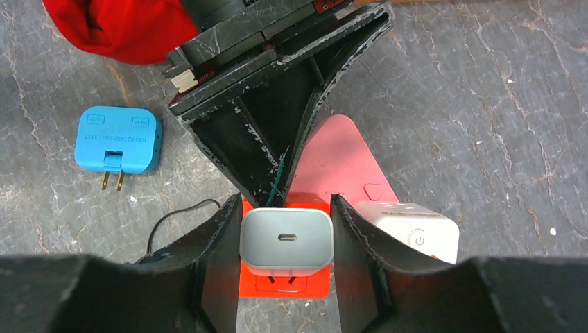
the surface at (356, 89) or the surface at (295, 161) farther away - the surface at (356, 89)
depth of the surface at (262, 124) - 145 mm
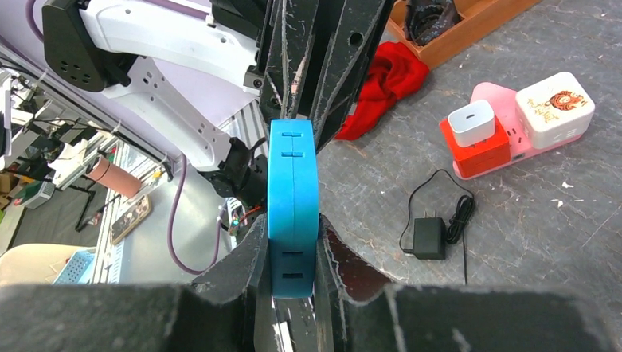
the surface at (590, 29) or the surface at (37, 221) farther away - the surface at (37, 221)
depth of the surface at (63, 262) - 1441 mm
